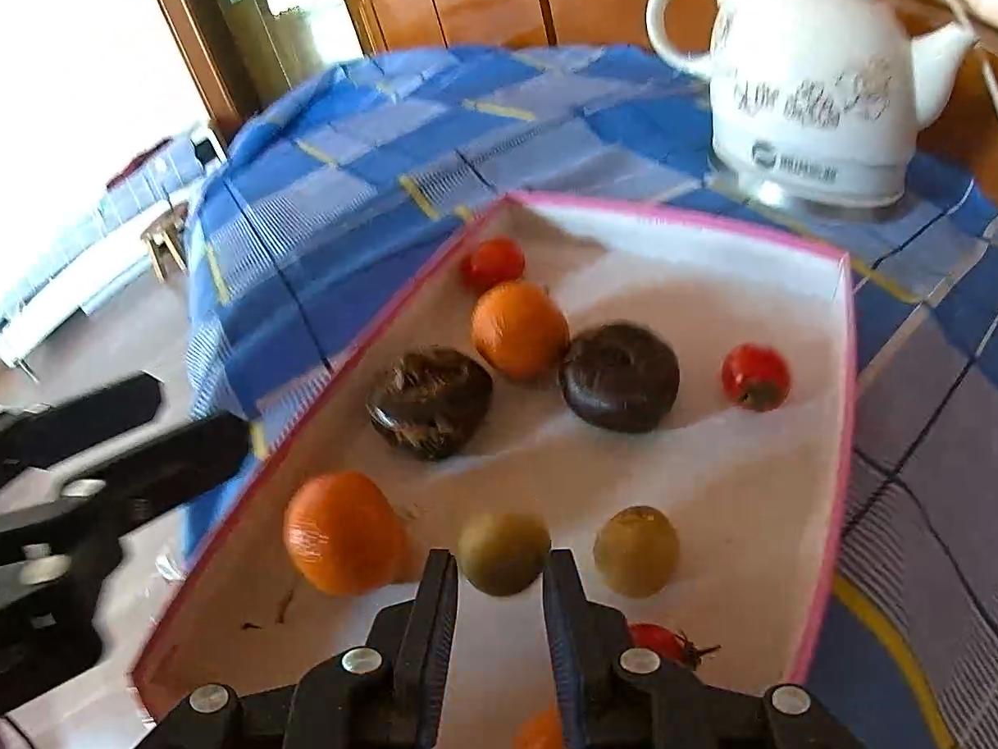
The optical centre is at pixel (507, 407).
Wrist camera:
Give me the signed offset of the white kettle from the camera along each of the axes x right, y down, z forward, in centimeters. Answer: (17.1, -19.3, 18.8)
